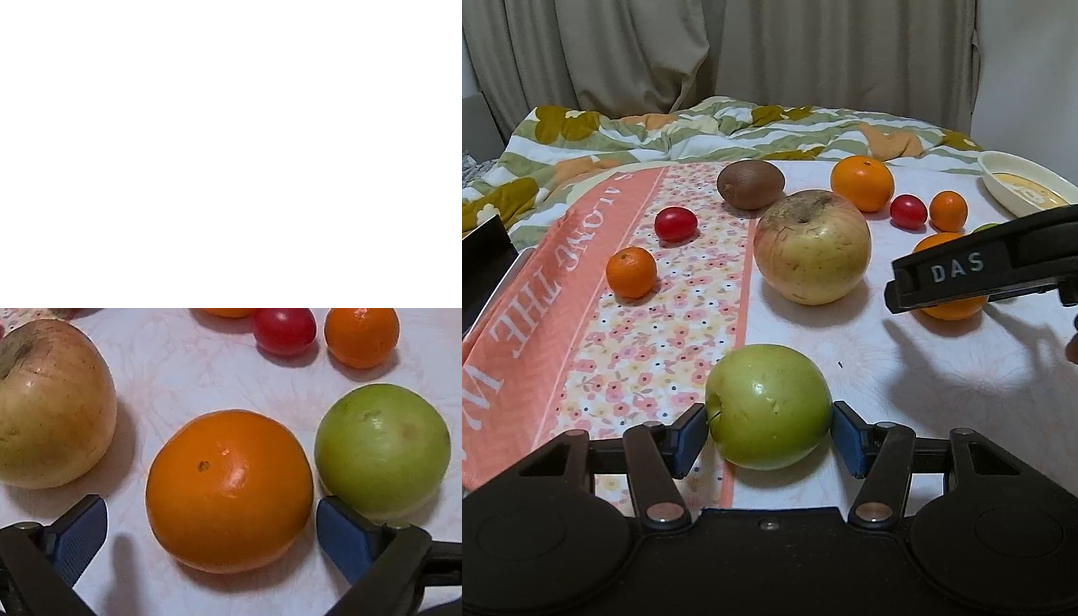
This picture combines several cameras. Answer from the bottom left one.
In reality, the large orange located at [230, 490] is 5.7 cm wide.
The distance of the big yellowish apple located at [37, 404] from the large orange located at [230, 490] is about 7.6 cm.
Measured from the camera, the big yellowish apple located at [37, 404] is 15.4 cm away.
